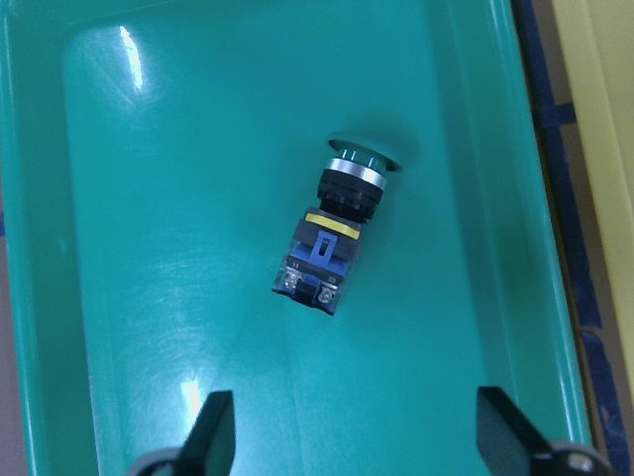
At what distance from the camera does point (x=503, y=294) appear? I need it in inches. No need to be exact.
roughly 8 inches
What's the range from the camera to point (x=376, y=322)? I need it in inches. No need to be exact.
roughly 9 inches
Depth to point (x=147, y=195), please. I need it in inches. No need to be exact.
roughly 9 inches
